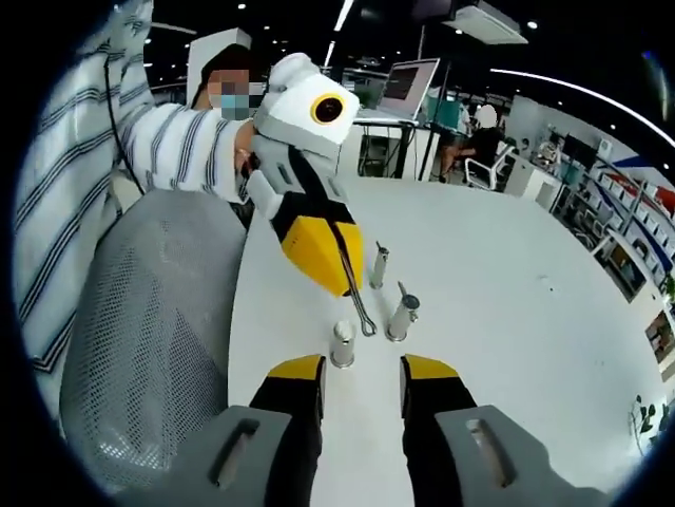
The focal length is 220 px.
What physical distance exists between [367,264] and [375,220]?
5.31 inches

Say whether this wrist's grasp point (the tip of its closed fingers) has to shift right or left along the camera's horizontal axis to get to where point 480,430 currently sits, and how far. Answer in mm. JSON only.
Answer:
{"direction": "right", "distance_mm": 36}

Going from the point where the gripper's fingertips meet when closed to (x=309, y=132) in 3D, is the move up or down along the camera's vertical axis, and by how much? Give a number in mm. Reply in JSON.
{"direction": "up", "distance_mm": 161}

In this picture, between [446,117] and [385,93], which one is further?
[446,117]

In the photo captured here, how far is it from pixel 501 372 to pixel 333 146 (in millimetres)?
321

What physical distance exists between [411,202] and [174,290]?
1.699 feet

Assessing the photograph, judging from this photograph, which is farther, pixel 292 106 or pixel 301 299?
pixel 301 299

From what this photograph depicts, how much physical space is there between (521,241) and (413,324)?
0.444 metres

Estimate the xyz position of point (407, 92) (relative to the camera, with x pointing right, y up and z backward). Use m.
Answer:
(0.192, 0.570, -0.594)

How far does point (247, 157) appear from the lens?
0.183m

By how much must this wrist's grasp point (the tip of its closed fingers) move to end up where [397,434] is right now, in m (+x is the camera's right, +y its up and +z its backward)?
(0.040, -0.107, -0.038)

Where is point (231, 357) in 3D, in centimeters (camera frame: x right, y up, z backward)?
(-13.4, -11.0, -20.6)

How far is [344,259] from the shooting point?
0.124 meters

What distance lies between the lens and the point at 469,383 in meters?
0.204

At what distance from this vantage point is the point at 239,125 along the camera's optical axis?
0.174 metres

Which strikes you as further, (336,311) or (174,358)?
(336,311)

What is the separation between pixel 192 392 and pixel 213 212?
27.0 centimetres

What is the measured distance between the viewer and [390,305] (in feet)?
0.941

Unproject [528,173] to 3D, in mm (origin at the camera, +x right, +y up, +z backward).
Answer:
(2506, 1205, -2252)

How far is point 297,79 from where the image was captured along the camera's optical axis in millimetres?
122

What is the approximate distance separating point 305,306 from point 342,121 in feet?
0.699

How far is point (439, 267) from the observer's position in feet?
1.161

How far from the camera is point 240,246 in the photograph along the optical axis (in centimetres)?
35.7

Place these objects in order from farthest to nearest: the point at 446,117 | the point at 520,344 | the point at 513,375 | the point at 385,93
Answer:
the point at 446,117, the point at 385,93, the point at 520,344, the point at 513,375

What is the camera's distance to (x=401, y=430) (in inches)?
6.57

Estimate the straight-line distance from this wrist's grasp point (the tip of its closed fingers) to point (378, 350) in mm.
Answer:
122

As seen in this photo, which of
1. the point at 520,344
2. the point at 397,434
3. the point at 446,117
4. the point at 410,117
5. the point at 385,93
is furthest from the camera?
the point at 446,117
